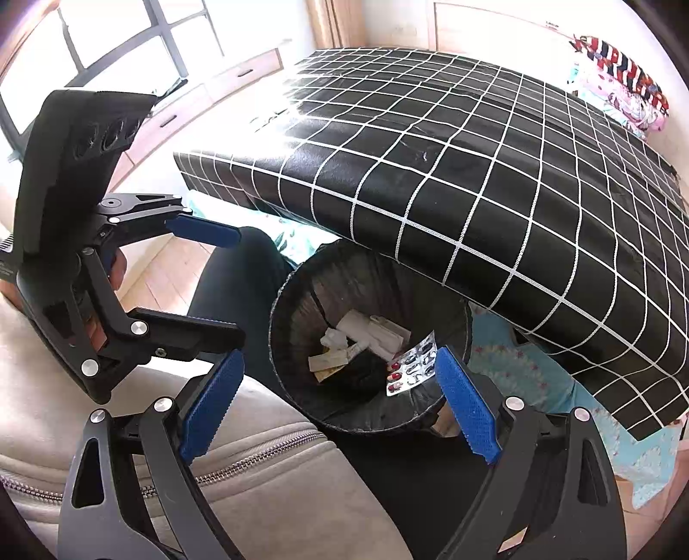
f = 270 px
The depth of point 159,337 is 8 cm.
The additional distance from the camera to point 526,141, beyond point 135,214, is 9 cm.
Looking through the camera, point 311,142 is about 26 cm away.
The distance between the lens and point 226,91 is 113 cm.
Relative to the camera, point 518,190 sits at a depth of 18 cm.
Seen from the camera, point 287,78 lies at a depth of 42 cm.
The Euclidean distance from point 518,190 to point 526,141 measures 10 cm.
